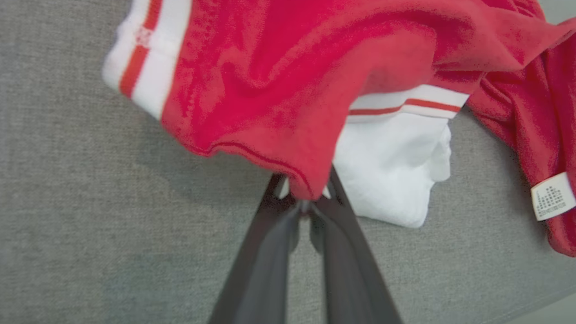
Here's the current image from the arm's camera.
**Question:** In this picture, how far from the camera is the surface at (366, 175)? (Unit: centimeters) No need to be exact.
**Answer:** 16 centimeters.

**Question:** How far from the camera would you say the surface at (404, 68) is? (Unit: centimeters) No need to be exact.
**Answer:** 13 centimeters.

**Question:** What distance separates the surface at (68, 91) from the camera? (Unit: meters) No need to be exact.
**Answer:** 0.13 meters.

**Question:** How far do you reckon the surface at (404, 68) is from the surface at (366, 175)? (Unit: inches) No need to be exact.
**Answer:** 2 inches.

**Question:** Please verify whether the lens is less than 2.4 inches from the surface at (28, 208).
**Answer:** No.

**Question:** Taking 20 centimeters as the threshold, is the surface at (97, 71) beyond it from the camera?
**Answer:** No.

